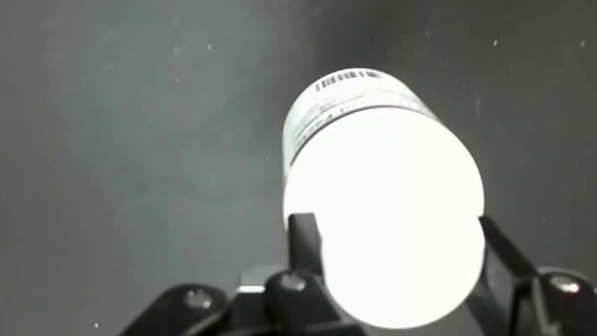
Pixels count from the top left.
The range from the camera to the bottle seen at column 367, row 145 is 16 centimetres.
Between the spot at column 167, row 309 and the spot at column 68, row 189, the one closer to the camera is the spot at column 167, row 309.
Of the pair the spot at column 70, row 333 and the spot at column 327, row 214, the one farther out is the spot at column 70, row 333.
